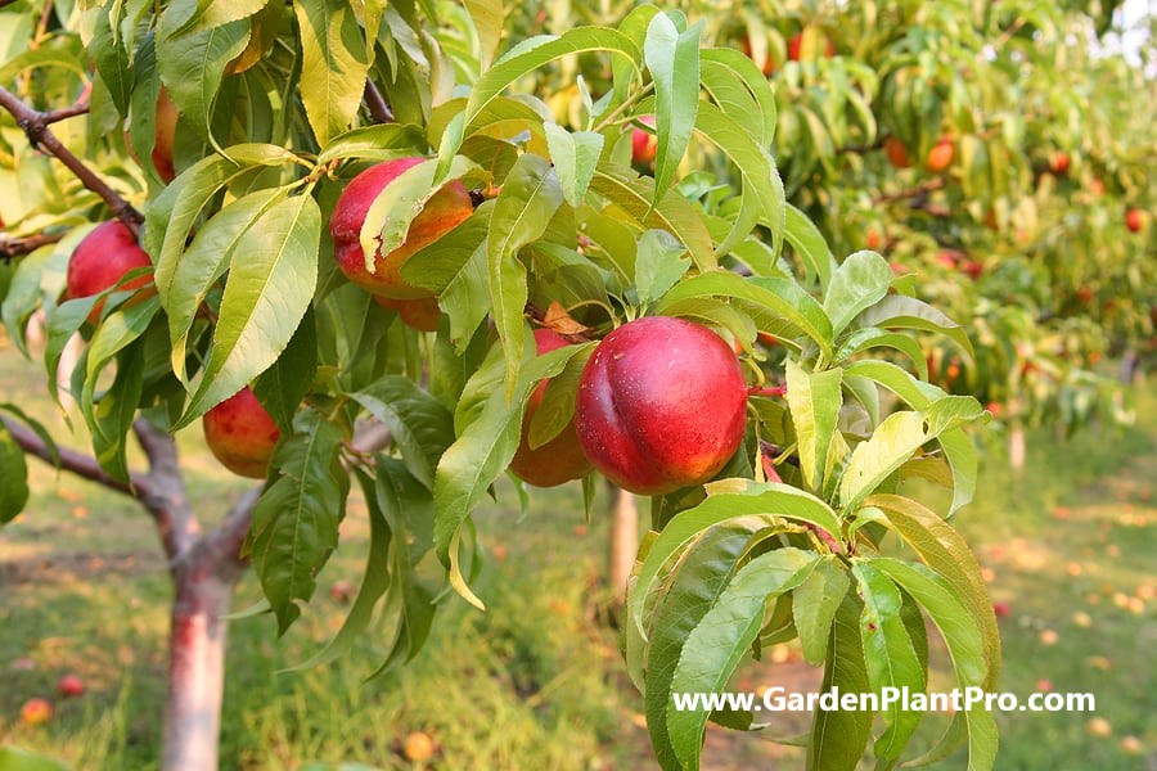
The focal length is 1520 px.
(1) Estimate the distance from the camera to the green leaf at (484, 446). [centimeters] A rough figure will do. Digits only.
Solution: 64
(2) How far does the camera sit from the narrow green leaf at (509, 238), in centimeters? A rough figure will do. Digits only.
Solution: 62
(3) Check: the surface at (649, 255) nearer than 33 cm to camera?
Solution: no
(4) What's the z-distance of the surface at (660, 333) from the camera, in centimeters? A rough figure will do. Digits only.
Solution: 64
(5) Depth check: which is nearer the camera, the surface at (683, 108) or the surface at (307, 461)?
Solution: surface at (683, 108)
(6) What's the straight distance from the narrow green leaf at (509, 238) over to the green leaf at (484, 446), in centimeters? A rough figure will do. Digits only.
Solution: 9
